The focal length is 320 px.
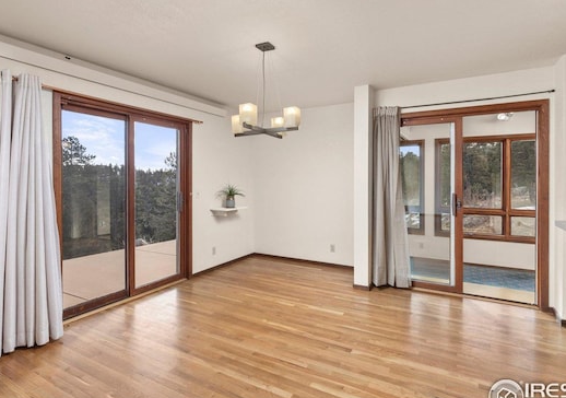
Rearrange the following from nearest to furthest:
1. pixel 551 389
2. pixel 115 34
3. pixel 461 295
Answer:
pixel 551 389
pixel 115 34
pixel 461 295

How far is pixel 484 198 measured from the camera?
207 inches

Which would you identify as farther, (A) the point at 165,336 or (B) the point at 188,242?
(B) the point at 188,242

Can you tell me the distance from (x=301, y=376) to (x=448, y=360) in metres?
1.22

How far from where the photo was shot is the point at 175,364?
97.3 inches

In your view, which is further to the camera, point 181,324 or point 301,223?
point 301,223

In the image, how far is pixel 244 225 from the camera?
238 inches

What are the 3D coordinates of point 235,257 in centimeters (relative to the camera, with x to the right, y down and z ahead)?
(-87, 107, 580)

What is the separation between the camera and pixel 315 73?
3.87 metres

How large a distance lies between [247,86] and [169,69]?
109 centimetres

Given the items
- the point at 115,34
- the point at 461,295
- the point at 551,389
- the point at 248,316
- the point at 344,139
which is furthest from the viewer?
the point at 344,139

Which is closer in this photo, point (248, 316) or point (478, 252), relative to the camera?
point (248, 316)

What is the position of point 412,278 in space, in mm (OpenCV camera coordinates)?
(1774, 1090, 4453)

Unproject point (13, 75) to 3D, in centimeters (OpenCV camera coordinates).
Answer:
(-235, -107, 273)

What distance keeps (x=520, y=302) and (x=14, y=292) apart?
5280 mm

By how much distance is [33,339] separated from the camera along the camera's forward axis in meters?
2.71

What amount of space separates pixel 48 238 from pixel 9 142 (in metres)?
0.88

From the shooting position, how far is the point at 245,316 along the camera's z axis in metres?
3.42

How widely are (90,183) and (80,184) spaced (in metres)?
0.11

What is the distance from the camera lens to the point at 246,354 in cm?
264

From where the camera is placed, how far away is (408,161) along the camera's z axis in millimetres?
4514

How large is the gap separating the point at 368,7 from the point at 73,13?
7.39ft

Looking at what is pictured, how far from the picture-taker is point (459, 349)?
2.78 m
